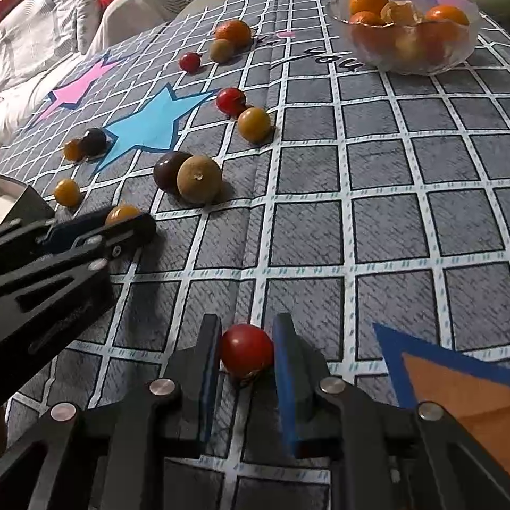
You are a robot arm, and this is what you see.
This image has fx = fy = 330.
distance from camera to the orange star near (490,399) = 3 inches
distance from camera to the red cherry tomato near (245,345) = 4 inches
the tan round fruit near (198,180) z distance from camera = 7 inches
